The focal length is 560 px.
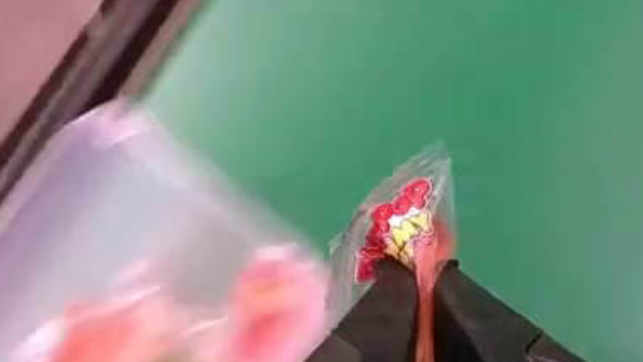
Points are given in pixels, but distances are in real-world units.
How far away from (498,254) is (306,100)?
120 millimetres

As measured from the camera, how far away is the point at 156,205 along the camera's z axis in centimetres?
28.8

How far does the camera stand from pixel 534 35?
9.64 inches

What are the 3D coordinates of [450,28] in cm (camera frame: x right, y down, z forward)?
(6.1, -7.3, 26.1)

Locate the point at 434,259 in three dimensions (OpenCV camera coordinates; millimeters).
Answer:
(21, 15, 103)

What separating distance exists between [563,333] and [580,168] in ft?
0.220

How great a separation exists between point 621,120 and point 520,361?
0.627 ft

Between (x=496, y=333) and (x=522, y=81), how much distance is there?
19.1cm

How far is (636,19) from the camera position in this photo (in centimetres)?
23.0

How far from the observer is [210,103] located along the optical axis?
298mm

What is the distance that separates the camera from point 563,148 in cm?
22.6

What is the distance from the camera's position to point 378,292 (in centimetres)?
9.0

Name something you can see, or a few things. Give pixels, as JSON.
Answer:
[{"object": "clear twist", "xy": [400, 225]}]

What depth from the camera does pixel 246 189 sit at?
0.900ft

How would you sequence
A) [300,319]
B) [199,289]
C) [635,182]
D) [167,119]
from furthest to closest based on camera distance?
[167,119], [199,289], [300,319], [635,182]

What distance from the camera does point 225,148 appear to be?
0.286 meters

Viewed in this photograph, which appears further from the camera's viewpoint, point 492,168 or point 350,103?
point 350,103

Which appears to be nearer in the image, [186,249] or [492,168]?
[492,168]
